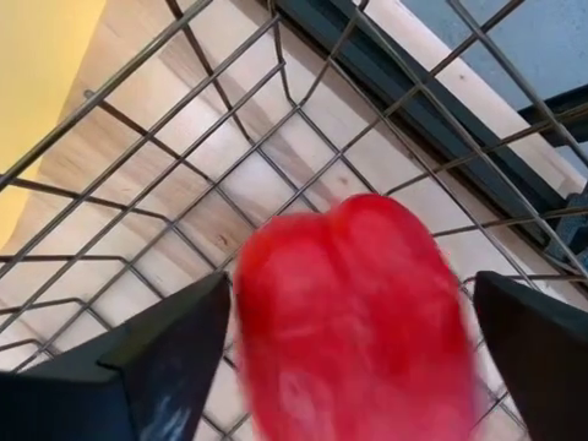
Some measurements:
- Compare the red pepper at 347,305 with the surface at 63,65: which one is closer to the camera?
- the red pepper at 347,305
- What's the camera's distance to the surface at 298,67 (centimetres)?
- 18.1 centimetres
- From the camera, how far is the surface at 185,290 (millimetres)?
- 94 millimetres
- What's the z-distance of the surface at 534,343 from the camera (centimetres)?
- 7.7 centimetres
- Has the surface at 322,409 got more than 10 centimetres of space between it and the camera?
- no
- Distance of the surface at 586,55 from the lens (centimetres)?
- 105.9 centimetres
